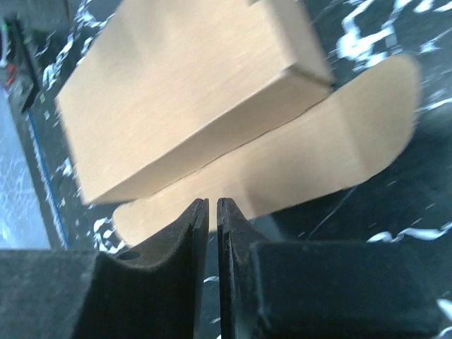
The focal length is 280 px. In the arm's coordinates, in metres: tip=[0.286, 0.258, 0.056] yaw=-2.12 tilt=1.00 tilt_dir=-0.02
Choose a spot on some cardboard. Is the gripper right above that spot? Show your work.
Cardboard: pixel (350, 135)
Spot straight below the gripper: (211, 203)
Offset right in the image ≈ 0.061 m
Offset up in the image ≈ 0.036 m
Image right, in the arm's axes = (cos(yaw), sin(yaw)) = (cos(-2.12), sin(-2.12)) = (-0.522, -0.853)
Image up, in the arm's axes = (-sin(yaw), cos(yaw)) = (0.853, -0.522)
Move = offset right * image right + offset up * image up = 0.061 * (-0.522, -0.853) + 0.036 * (0.853, -0.522) = (-0.001, -0.071) m
Goal = tip + move = (0.286, 0.258) + (-0.001, -0.071) = (0.285, 0.187) m
Distance to move = sqrt((-0.001)^2 + (-0.071)^2) = 0.071 m
Lined up (within 0.02 m)? 0.071 >= 0.02, so no
